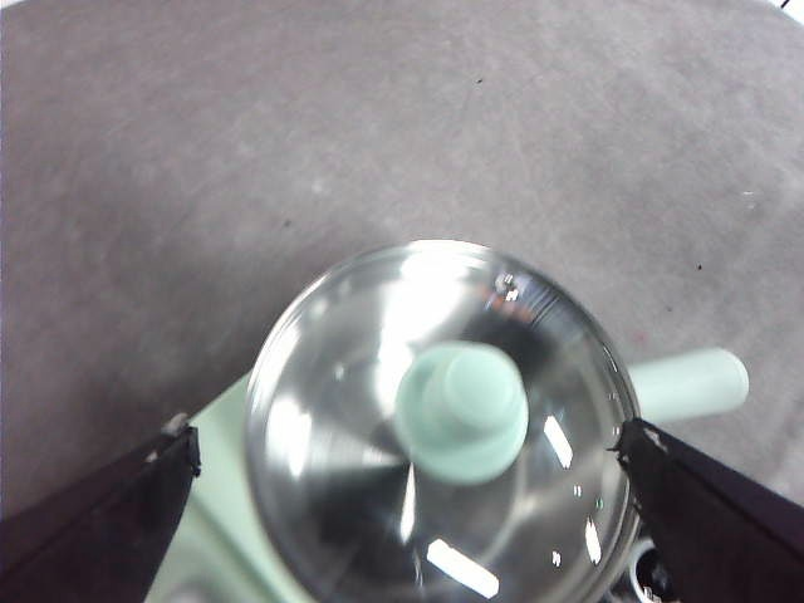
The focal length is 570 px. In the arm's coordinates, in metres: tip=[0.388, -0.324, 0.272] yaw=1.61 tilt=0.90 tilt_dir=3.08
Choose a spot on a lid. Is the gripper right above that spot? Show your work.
Lid: at (440, 401)
Spot straight below the gripper: (379, 530)
Error right in the image ≈ 0.015 m
Error up in the image ≈ 0.028 m
Image right, in the arm's axes = (cos(yaw), sin(yaw)) = (cos(1.61), sin(1.61)) = (-0.039, 0.999)
Image up, in the arm's axes = (-sin(yaw), cos(yaw)) = (-0.999, -0.039)
Move = error right × image right + error up × image up = 0.015 × (-0.039, 0.999) + 0.028 × (-0.999, -0.039) = (-0.029, 0.014) m
Goal = tip + move = (0.388, -0.324) + (-0.029, 0.014) = (0.359, -0.310) m
Distance to move = √((-0.029)² + 0.014²) = 0.032 m
Lined up (within 0.02 m)? 0.032 ≥ 0.02, so no
